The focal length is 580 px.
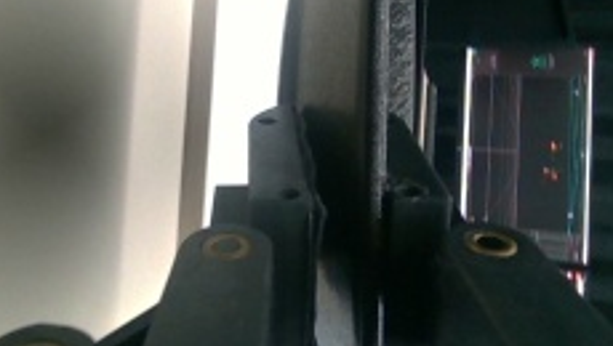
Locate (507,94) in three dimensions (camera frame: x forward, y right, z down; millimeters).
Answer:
(1698, 579, -230)

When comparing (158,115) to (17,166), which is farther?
(158,115)

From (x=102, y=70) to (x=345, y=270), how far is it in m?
0.173

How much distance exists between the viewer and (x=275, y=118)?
0.122 m

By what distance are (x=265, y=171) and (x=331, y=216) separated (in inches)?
0.50

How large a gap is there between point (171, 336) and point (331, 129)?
0.045 meters

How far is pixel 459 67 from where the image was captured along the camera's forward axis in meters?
1.712

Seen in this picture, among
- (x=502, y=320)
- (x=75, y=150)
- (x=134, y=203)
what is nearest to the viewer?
(x=502, y=320)

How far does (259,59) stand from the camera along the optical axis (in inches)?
16.82

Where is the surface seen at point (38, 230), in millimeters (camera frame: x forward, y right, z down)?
(198, -93, 20)

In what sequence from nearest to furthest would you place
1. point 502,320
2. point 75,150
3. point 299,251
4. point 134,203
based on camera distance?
point 502,320, point 299,251, point 75,150, point 134,203

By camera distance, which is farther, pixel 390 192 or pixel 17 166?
pixel 17 166

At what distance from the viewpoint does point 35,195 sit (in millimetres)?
194

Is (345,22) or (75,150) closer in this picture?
(345,22)

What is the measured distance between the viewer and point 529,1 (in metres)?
1.817

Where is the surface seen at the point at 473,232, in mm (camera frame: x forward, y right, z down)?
(77, 21, 7)

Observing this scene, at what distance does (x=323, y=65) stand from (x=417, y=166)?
24mm

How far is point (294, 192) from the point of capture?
83 mm

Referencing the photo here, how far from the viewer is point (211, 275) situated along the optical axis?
2.64 inches

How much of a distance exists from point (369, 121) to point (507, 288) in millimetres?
27

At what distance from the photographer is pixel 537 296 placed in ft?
0.212

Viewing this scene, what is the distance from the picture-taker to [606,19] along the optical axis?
196.8 cm

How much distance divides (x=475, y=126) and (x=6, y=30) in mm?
1652
